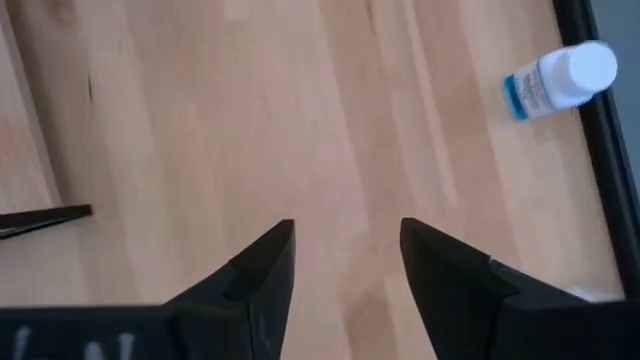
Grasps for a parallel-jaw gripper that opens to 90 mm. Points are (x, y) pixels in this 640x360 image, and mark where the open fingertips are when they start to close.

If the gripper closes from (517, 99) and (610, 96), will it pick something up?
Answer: Yes

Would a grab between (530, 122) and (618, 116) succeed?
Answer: No

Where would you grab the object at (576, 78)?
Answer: [[546, 41], [578, 116]]

